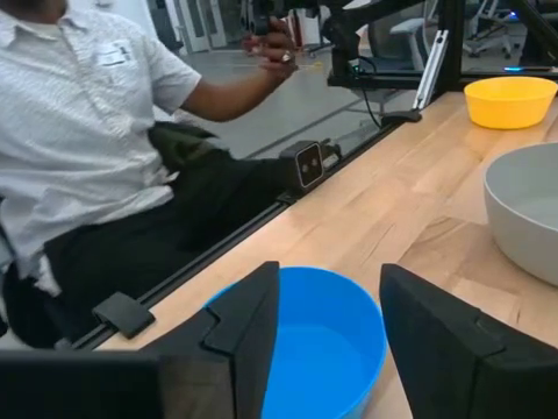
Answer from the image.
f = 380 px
The direct distance between the surface at column 470, row 164 and the surface at column 338, row 127 works out to 242 centimeters.
Straight-line distance, the surface at column 498, row 147 to the surface at column 205, row 97: 51 centimeters.
The photo places the surface at column 498, row 147 at a depth of 47 centimeters.
The camera is separated from the surface at column 387, row 328 by 10 centimeters.
Relative to the camera, the surface at column 355, row 214 sits at a depth of 39 centimeters.
